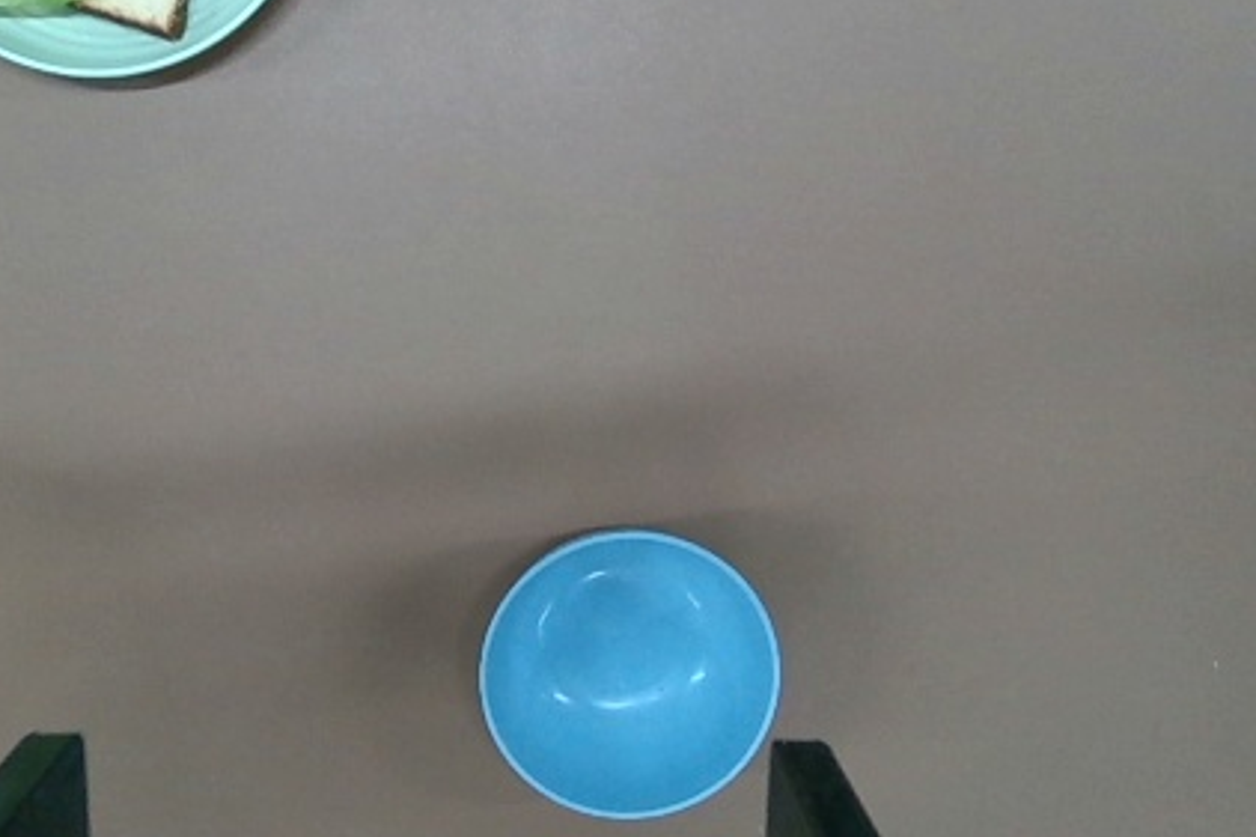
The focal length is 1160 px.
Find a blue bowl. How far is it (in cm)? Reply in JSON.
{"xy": [632, 659], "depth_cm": 56.0}
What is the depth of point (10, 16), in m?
0.507
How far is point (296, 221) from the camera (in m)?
0.533
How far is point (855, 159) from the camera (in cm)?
53.2
